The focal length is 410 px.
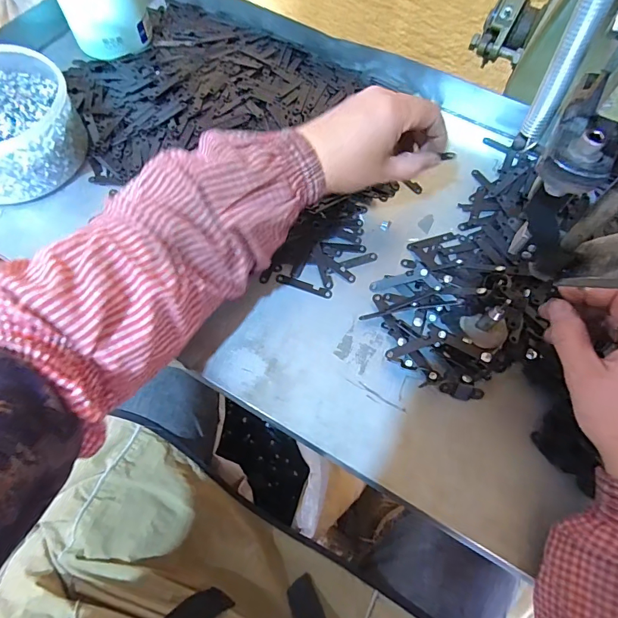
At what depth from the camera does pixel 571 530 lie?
25.5 centimetres

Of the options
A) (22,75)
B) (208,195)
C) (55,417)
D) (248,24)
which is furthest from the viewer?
(248,24)

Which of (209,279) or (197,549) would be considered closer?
(209,279)

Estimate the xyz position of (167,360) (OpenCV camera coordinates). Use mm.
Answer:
(-104, 38, 299)

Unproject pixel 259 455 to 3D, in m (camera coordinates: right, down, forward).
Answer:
(-0.082, 0.241, 0.671)

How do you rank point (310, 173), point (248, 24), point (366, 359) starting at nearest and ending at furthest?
point (310, 173) < point (366, 359) < point (248, 24)

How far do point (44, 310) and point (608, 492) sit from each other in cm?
34.8

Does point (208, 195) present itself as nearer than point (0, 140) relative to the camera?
Yes

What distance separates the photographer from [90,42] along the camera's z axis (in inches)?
18.90

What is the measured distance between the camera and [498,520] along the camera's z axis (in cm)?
29.4

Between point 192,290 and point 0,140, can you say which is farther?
point 0,140

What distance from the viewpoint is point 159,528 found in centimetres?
44.7

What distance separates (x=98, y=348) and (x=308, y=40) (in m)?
0.460

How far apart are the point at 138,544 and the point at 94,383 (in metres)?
0.275

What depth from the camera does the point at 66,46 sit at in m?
0.500

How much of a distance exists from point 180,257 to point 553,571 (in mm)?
311

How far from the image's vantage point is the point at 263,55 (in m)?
0.480

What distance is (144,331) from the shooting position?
25.2cm

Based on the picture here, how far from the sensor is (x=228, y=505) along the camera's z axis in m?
0.484

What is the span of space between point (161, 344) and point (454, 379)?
0.734 feet

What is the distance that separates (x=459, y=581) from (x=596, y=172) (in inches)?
17.74

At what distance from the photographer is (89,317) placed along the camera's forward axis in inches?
9.21

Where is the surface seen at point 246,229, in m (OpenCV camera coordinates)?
(-0.042, -0.053, 0.272)
